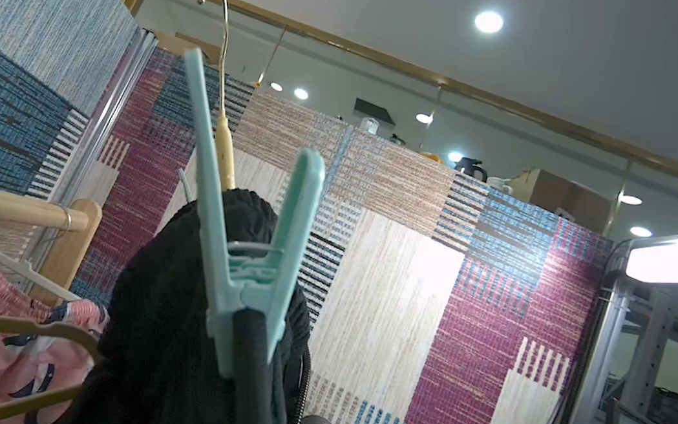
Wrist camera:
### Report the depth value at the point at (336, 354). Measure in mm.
807 mm

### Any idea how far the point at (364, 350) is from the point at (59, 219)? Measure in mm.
547 mm

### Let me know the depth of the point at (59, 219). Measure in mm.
499 mm

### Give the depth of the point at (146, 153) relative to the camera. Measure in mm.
838 mm

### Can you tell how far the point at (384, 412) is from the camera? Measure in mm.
805 mm

